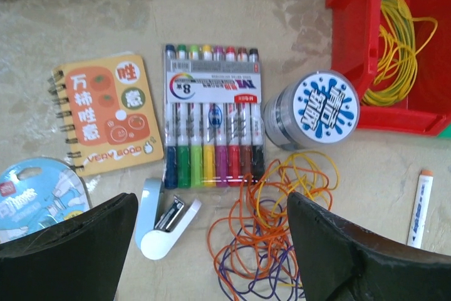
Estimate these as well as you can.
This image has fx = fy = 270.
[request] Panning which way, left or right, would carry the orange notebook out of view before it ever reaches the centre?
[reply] right
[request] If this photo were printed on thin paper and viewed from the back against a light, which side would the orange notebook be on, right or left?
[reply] right
